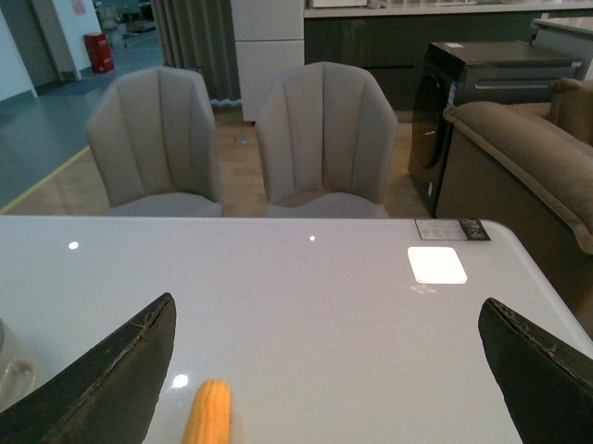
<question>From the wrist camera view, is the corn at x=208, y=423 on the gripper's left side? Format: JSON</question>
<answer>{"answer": true}</answer>
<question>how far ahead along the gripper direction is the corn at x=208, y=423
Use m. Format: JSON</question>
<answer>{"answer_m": 0.144}</answer>
